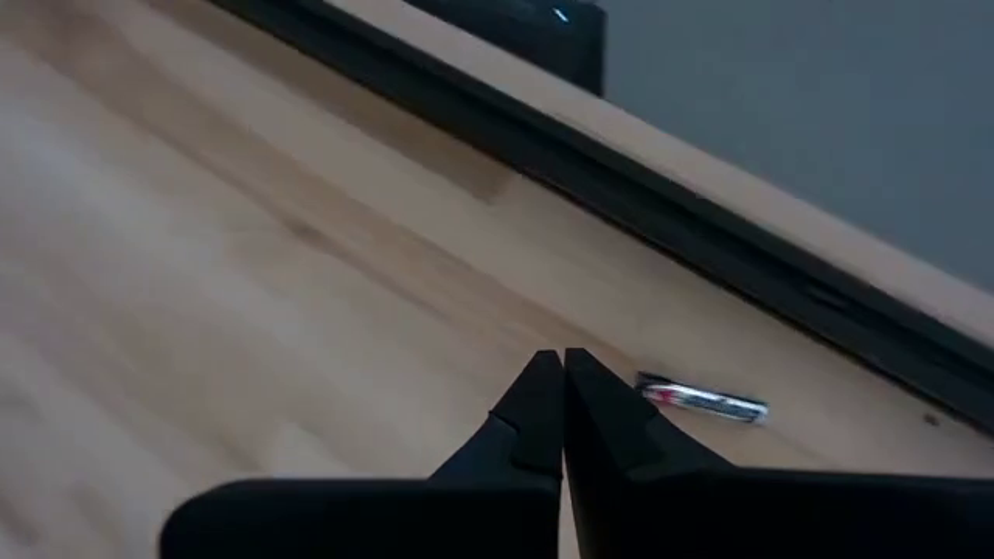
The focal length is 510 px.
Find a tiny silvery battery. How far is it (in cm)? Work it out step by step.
Location: (660, 390)
Endpoints: (637, 384), (764, 416)
Apparent span = √((764 - 637)² + (416 - 384)²) = 131 px
Actual span ≈ 4.2 cm
Depth = focal length · actual span / apparent span = 510 · 4.2 / 131 = 16.4 cm
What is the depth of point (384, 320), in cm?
19.8
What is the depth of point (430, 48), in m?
0.190
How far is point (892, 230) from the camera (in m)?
0.168
